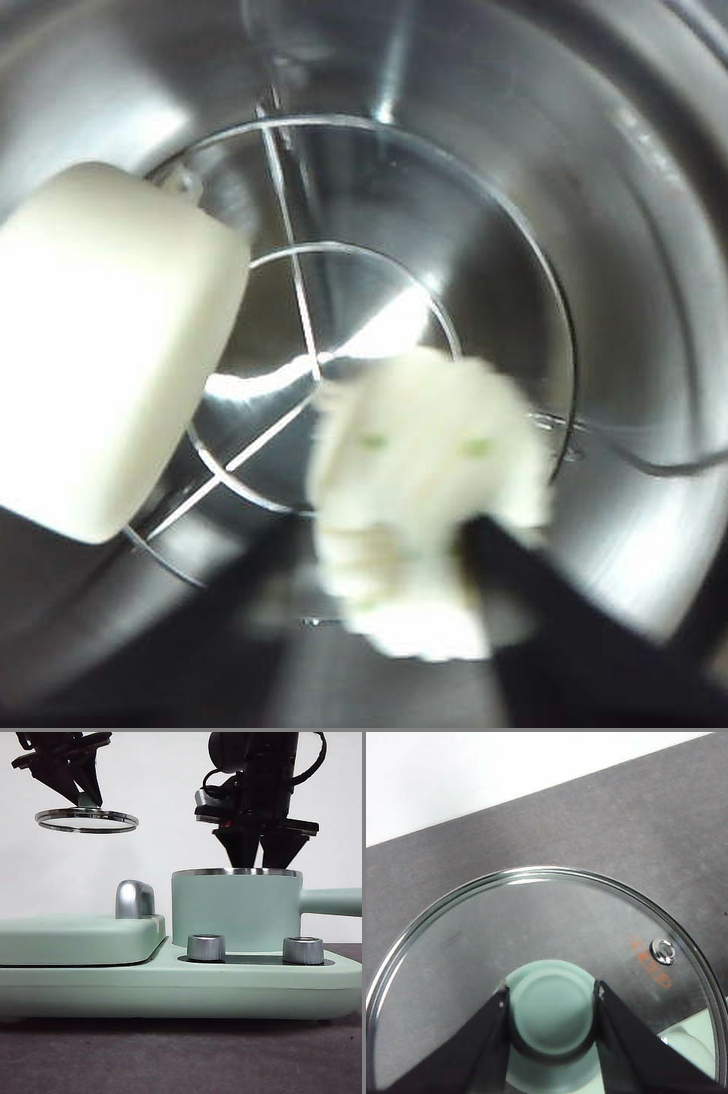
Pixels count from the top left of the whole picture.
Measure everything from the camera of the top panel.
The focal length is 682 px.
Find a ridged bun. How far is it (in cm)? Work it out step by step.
Pixel: (425, 502)
Edges: (413, 656), (440, 351)
Span in the image = √((440 - 413)² + (656 - 351)²) = 306 px
Physical span ≈ 5.1 cm
Distance from the camera = focal length · physical span / span in the image = 682 · 5.1 / 306 = 11.4 cm
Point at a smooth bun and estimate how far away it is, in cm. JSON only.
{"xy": [76, 349], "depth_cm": 9.9}
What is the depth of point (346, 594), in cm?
11.0
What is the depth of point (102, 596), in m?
0.149
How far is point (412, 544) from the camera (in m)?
0.110
